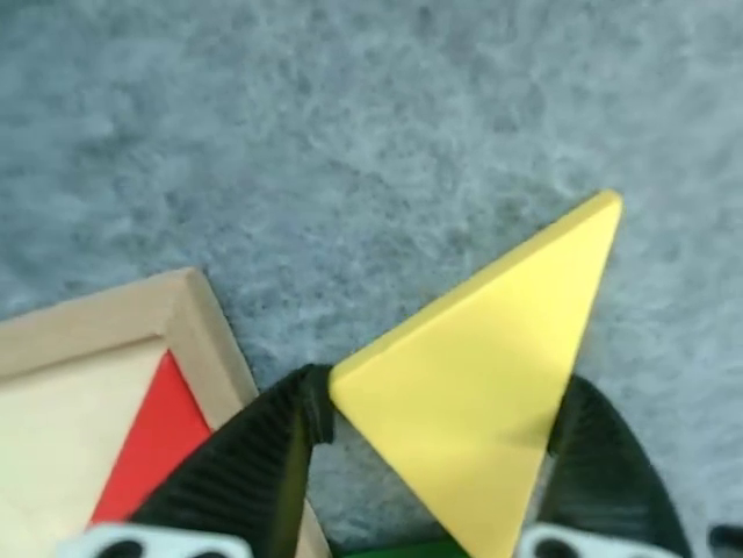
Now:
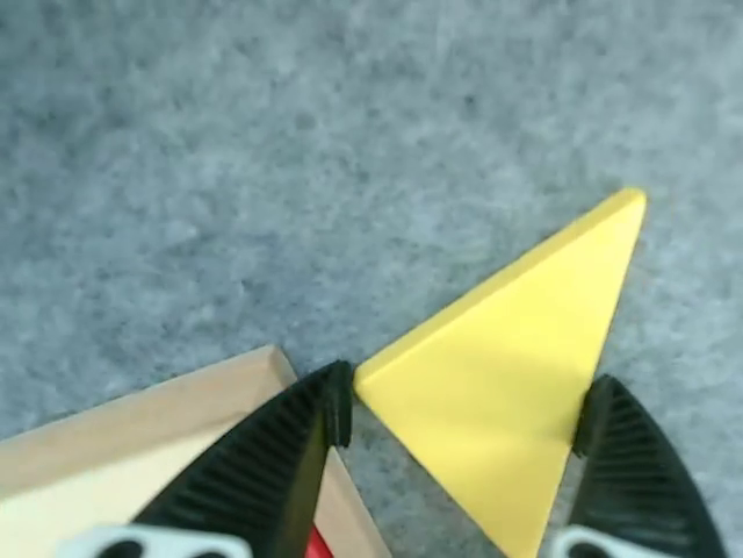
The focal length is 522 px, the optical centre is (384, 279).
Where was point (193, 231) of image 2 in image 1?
[110, 128]
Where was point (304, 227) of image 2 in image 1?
[238, 139]
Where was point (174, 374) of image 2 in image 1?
[84, 292]
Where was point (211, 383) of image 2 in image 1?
[123, 303]
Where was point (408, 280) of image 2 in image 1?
[347, 213]
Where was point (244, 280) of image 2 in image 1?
[168, 194]
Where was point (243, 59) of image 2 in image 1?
out of view
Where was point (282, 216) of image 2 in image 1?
[214, 124]
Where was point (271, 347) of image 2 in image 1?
[190, 269]
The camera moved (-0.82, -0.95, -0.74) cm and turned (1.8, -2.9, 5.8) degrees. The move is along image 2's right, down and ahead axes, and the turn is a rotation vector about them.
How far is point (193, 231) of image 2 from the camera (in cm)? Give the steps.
Match in image 1: (110, 128)
Lens distortion: small
Corrected for the turn = (110, 128) rotated by (-1.8, 2.9, -5.8) degrees = (132, 175)
Disparity in x = 132 - 193 = -61 px
Pixels from centre = 132 - 384 = -252 px
Depth = (focal length * move right - pixels from centre * move ahead) / disparity = (522 * (-0.82) - (-252) * (-0.74)) / (-61) = (-428.04 - 186.48) / (-61) = -614.52 / (-61) = 10.1 cm
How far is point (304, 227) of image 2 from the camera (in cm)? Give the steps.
Match in image 1: (238, 139)
Lens distortion: small
Corrected for the turn = (238, 139) rotated by (-1.8, 2.9, -5.8) degrees = (255, 172)
Disparity in y = 172 - 227 = -55 px
Pixels from centre = 172 - 279 = -107 px
Depth = (focal length * move down - pixels from centre * move ahead) / disparity = (522 * (-0.95) - (-107) * (-0.74)) / (-55) = (-495.9 - 79.18) / (-55) = -575.08 / (-55) = 10.5 cm
